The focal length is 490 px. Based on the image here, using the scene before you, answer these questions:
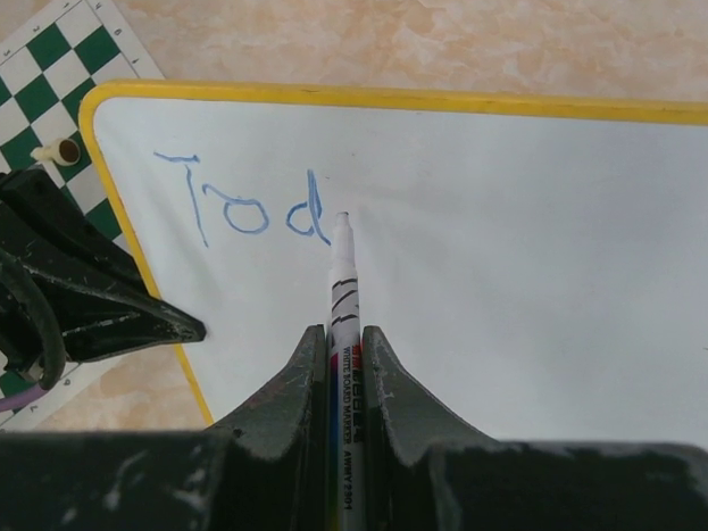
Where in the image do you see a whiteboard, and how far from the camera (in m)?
(563, 288), 0.207 m

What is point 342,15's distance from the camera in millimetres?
429

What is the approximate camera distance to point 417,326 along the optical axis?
242 mm

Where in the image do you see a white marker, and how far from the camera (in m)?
(343,278), 0.147 m

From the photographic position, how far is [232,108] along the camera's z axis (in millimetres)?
190

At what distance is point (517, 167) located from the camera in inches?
7.01

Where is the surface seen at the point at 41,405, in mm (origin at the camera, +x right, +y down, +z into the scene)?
(-272, 122, 428)

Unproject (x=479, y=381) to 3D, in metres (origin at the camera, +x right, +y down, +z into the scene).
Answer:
(0.066, 0.061, 0.256)

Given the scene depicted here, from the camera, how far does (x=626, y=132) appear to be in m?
0.161

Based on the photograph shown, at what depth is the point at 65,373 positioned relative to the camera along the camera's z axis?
0.428m

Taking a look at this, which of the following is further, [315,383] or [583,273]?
[583,273]

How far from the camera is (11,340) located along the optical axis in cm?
26.5

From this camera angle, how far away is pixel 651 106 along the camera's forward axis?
155mm

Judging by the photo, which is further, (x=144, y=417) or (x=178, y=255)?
(x=144, y=417)

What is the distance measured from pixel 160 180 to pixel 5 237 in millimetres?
87

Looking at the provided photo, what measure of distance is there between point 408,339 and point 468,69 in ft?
0.851

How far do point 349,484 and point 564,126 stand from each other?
0.134 metres

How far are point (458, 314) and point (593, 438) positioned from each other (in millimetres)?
112

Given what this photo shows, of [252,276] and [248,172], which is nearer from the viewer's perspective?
[248,172]
